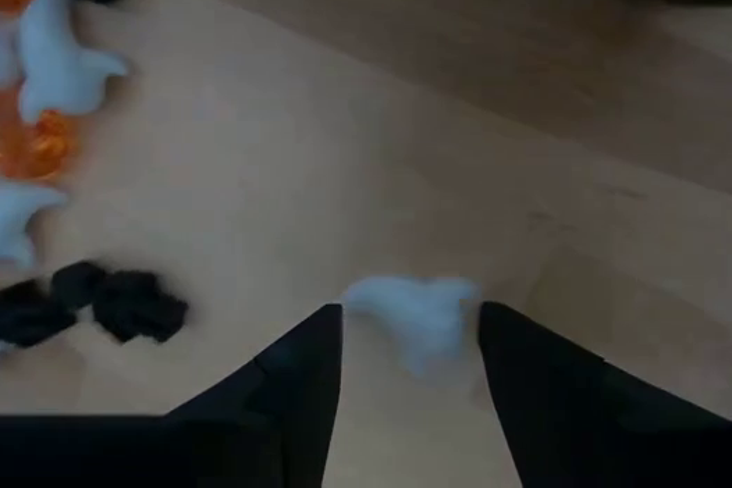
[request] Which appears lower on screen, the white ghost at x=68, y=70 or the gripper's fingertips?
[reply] The gripper's fingertips are lower in the picture.
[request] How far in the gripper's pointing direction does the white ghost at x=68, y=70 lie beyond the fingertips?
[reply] About 0.7 in, forward only.
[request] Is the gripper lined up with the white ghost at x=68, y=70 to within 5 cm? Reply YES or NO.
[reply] NO
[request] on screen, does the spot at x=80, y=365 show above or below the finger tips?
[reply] In the frame, the spot at x=80, y=365 is below the finger tips.
